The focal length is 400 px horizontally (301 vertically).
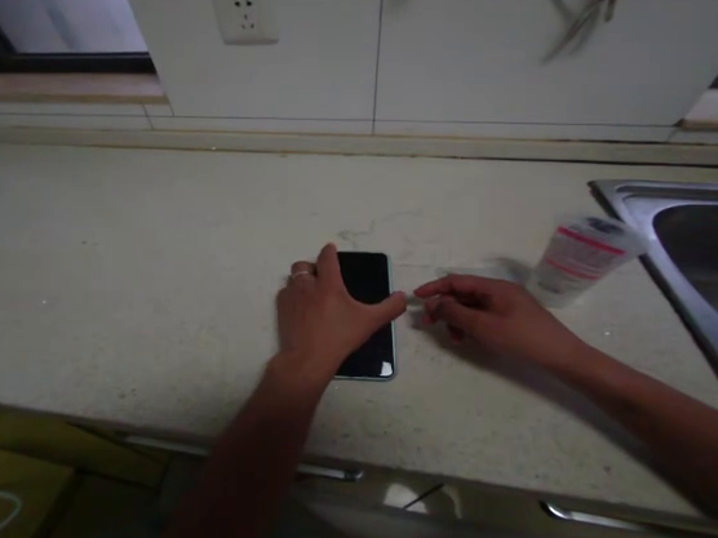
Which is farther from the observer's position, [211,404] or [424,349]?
[424,349]

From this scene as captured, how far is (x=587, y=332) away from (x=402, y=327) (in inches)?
6.87

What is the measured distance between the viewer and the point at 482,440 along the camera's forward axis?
14.04 inches

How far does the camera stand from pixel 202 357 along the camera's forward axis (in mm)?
395

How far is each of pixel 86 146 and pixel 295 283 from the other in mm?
703

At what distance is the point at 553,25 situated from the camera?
0.488 m

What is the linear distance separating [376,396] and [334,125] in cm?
54.8

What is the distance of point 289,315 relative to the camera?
38.1 cm

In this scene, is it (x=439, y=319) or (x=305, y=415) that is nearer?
(x=305, y=415)

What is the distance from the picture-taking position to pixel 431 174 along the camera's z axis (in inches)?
25.77

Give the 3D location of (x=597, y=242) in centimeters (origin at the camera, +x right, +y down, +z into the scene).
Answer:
(20.0, -3.4, 36.6)

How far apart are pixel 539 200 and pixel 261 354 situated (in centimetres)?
46.5

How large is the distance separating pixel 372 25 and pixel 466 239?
1.349 feet

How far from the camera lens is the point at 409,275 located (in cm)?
48.1

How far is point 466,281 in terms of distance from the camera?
36.5 centimetres

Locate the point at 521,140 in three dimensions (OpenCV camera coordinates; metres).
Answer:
(0.265, -0.283, 0.657)

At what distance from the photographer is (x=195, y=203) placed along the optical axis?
576mm

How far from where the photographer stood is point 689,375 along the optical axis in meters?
0.408

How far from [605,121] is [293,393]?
66.6 cm

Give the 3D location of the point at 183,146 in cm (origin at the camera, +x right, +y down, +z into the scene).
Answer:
(-33.9, -31.4, 70.7)
